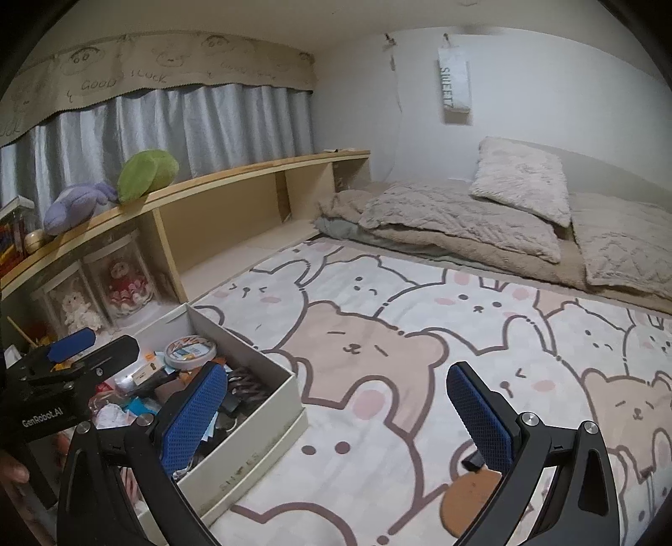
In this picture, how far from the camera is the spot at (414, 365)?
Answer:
42.1 centimetres
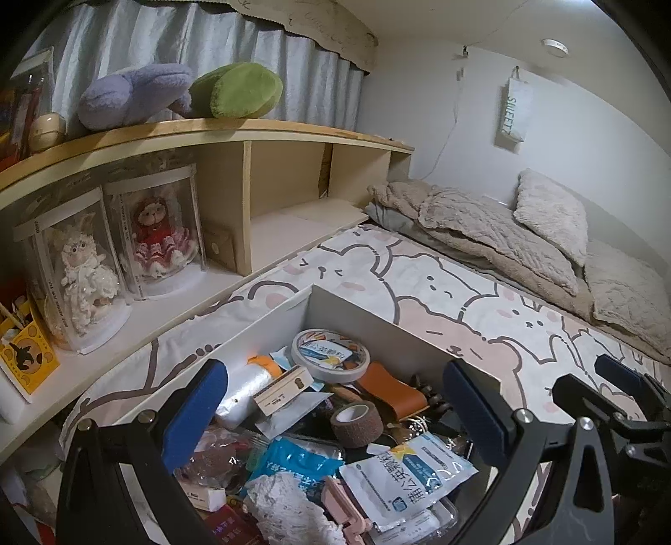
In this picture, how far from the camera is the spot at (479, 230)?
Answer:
73.2 centimetres
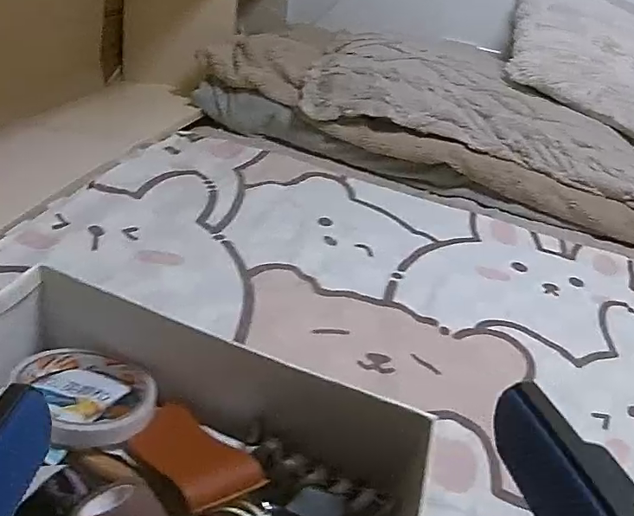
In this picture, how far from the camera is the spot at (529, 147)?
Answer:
83.0 centimetres
